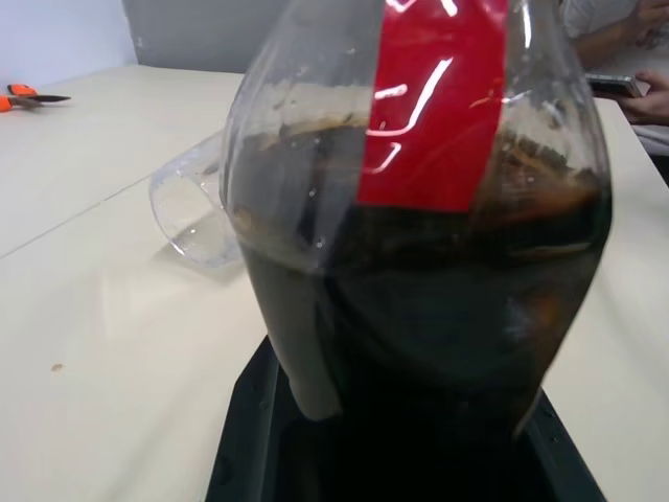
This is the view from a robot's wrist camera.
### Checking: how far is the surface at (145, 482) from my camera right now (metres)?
0.151 m.

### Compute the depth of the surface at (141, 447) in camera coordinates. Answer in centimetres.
16.1 cm.

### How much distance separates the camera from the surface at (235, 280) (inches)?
9.9 in.

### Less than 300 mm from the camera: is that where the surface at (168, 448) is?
Yes.

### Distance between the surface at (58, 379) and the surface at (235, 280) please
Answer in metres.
0.101 m.

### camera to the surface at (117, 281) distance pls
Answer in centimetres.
25.3 cm.

